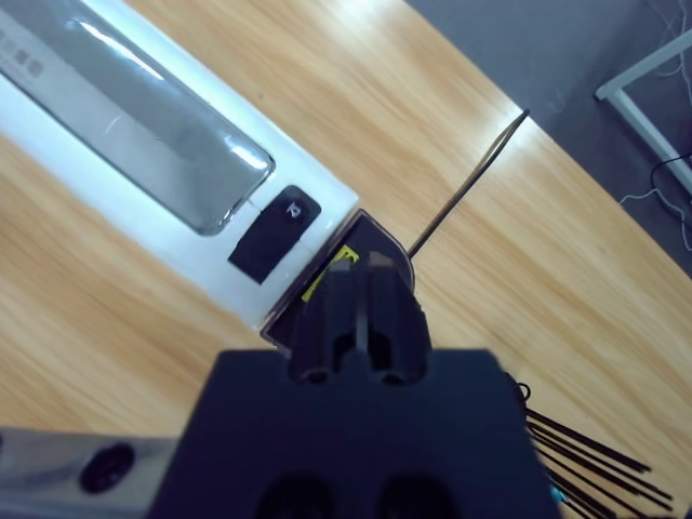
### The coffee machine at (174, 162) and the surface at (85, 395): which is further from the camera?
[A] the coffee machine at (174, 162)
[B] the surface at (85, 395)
[B] the surface at (85, 395)

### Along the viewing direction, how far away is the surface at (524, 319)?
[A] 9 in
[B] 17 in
[B] 17 in

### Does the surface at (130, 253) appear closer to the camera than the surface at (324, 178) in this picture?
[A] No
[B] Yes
[A] No

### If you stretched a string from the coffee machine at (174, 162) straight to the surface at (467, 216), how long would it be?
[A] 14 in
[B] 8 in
[A] 14 in

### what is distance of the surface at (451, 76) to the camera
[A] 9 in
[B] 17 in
[B] 17 in

